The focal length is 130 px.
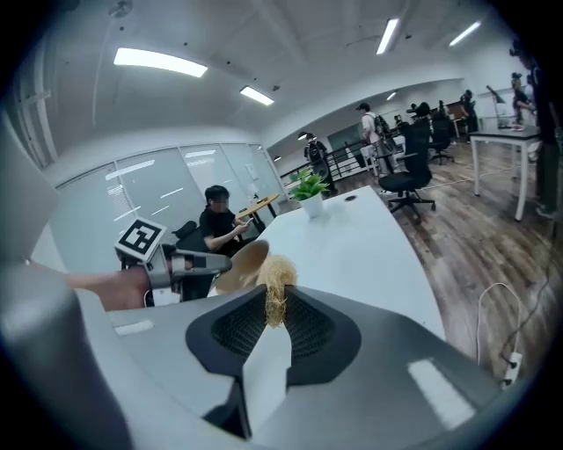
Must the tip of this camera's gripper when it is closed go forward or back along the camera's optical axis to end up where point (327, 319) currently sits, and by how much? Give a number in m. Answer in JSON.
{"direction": "back", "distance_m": 0.049}

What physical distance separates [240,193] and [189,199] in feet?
3.856

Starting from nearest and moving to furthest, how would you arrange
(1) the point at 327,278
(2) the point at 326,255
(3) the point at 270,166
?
1. (1) the point at 327,278
2. (2) the point at 326,255
3. (3) the point at 270,166

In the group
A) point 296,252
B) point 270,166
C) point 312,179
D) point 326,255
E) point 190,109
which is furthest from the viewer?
point 270,166

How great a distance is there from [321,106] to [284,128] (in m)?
1.267

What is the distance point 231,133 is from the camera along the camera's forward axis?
10.092 feet

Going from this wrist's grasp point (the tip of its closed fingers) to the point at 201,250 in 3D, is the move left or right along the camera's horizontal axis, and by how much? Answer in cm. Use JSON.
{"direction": "left", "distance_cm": 82.4}

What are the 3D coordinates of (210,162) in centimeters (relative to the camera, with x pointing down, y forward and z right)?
(-117.2, 234.1, -138.0)

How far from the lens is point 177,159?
5.761 feet

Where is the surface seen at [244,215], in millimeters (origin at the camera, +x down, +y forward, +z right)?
(-84, 1973, -550)

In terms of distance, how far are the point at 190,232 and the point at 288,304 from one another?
66.13 inches

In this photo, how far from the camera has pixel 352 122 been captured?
3.255 metres

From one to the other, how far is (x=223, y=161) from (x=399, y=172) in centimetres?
310.9

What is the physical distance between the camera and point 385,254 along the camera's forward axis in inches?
9.18

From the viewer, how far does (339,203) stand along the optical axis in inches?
23.21

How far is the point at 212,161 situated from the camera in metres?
2.386

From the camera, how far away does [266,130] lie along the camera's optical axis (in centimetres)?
382.0

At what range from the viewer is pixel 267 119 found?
3639mm

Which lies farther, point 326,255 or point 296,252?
point 296,252

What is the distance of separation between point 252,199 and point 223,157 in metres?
1.239

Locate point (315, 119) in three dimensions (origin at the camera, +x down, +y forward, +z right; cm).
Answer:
(-289.3, 320.6, 99.2)

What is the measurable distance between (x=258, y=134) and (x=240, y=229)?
414.6 centimetres

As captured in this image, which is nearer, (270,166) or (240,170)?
(240,170)

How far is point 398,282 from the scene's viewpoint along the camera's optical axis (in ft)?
0.557

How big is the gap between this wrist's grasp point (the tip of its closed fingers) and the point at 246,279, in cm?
15.1

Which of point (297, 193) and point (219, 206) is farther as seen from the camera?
point (219, 206)

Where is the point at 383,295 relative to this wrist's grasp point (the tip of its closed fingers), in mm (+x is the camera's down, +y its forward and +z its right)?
(69, 63, 174)
